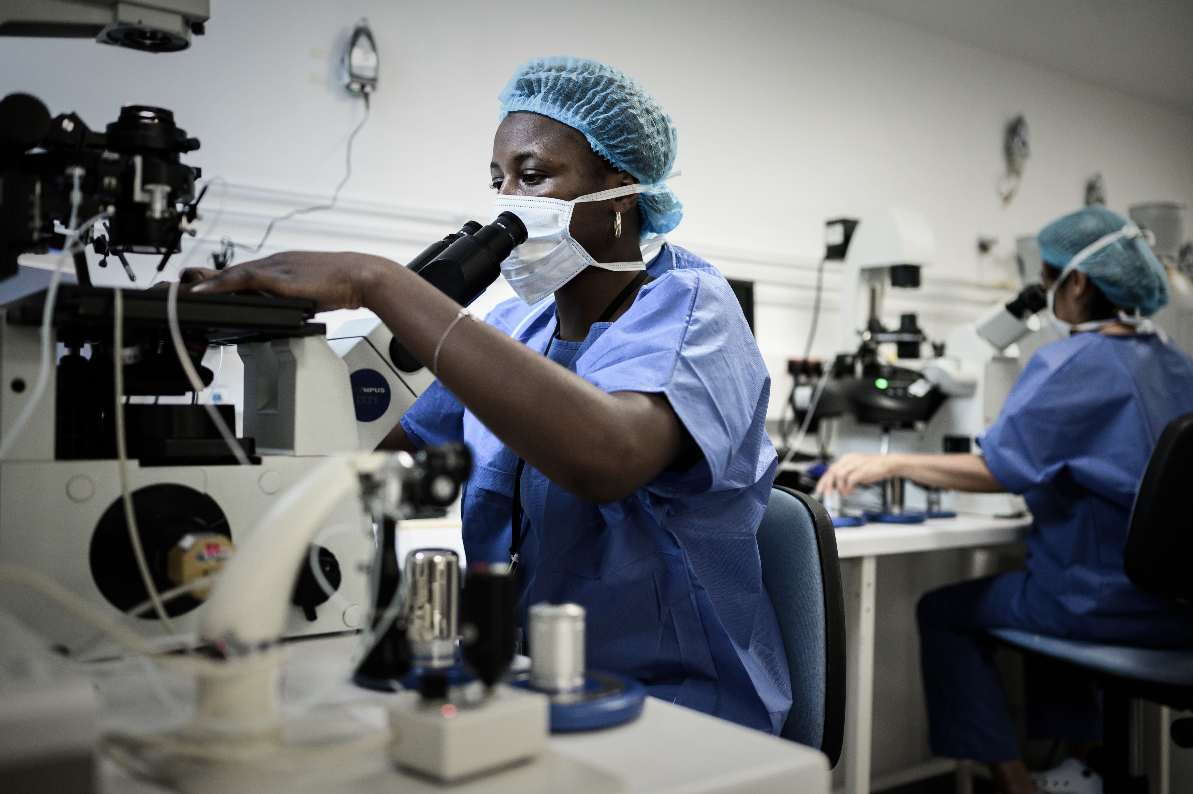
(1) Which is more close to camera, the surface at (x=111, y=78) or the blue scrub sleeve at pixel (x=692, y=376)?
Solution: The blue scrub sleeve at pixel (x=692, y=376)
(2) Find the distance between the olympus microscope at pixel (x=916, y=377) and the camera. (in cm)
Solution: 200.4 centimeters
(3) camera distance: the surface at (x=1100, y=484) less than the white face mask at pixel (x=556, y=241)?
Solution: No
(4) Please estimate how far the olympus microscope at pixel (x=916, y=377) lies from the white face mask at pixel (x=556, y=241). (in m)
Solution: 0.998 meters
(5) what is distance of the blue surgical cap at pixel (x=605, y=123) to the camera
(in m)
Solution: 1.184 meters
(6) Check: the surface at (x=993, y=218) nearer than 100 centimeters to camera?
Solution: No
